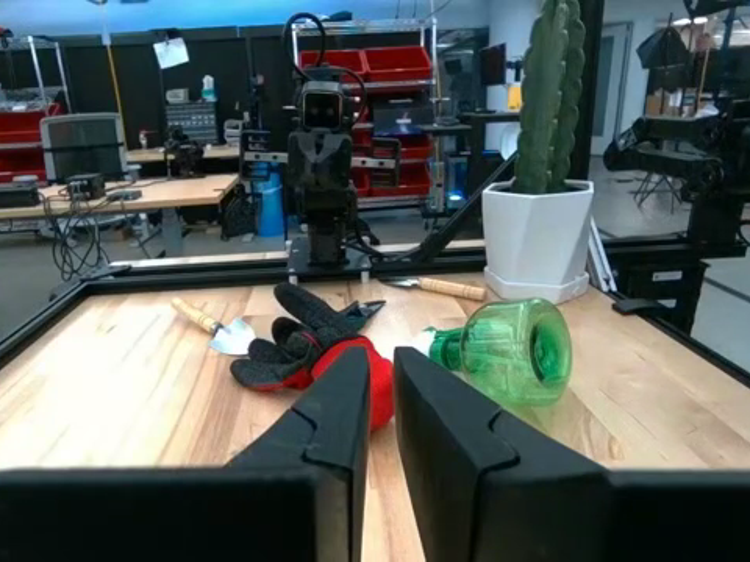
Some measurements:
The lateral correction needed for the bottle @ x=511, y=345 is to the right.
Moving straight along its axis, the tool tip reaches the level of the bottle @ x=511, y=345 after 10.3 inches.
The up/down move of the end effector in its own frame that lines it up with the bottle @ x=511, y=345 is 4.9 inches down.
